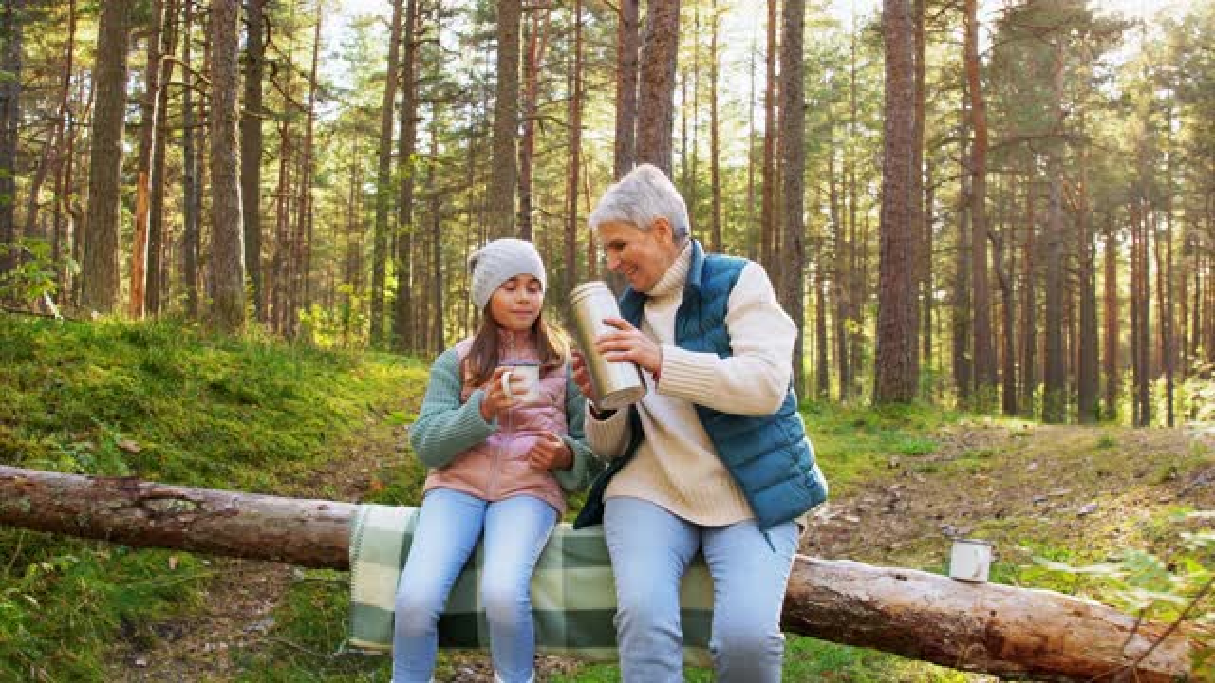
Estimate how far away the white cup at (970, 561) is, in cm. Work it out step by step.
Edges: (948, 559), (992, 559)
Real size ≈ 15.6 cm
Apparent size = 992 - 948 = 44 px
Focal length ≈ 880 px
Distance = focal length · real size / apparent size = 880 · 15.6 / 44 = 312.0 cm
